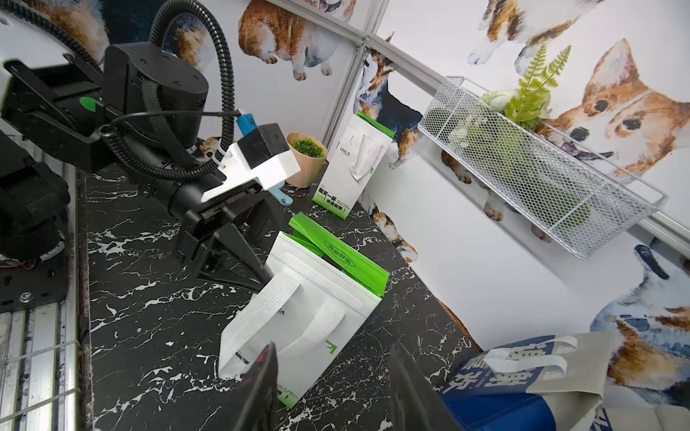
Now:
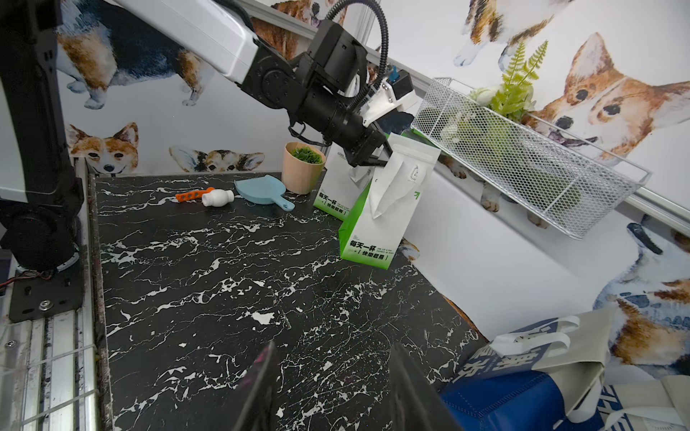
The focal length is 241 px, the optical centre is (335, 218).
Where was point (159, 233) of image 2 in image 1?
[151, 224]
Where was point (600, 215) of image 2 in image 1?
[609, 237]
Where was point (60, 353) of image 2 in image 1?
[41, 349]
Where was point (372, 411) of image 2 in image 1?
[360, 418]
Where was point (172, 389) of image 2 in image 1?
[156, 390]
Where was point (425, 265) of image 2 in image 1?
[422, 269]
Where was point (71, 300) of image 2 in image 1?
[54, 292]
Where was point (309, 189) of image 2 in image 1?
[308, 182]
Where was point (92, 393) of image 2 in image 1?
[72, 392]
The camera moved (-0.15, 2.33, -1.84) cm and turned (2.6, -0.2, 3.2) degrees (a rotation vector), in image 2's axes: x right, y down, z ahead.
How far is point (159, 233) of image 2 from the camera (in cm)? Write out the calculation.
Same point in image 1: (151, 224)
Lens distortion: small
With the camera's turn undone = (151, 224) rotated by (-2.6, 0.2, -3.2) degrees = (153, 245)
Shift in y = 245 − 233 = 12 px
Pixels from centre = 245 − 218 = 27 px
Depth = (focal length × move down − pixels from centre × move ahead) / shift = (241 × 2.33 − 27 × (-1.84)) / 12 = (561.53 − (-49.68)) / 12 = 611.21 / 12 = 50.9 cm
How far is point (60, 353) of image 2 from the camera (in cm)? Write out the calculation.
Same point in image 1: (41, 349)
Lens distortion: small, but non-square pixels can throw off triangulation
Estimated depth ≈ 32.5 cm
